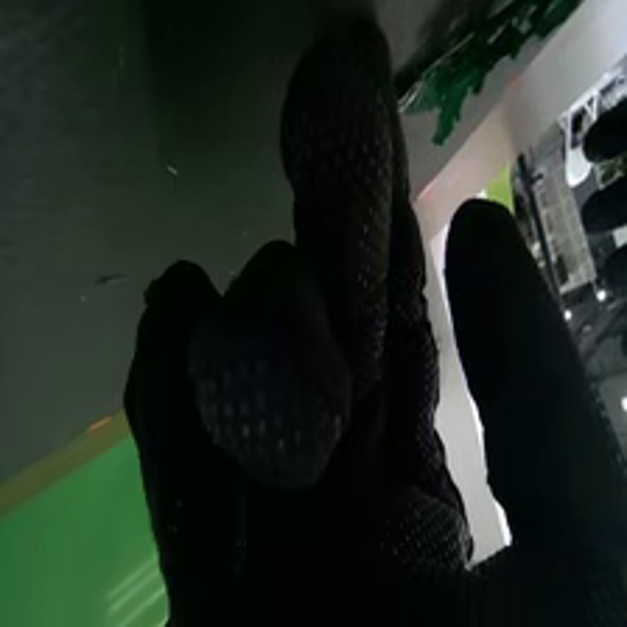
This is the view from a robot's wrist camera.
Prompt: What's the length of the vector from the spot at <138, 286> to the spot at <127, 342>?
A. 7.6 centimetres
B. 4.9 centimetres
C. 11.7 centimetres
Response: B

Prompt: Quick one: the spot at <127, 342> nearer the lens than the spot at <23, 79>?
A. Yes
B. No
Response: B

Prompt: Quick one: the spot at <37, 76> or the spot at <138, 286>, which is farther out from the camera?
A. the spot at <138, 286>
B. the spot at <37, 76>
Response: A

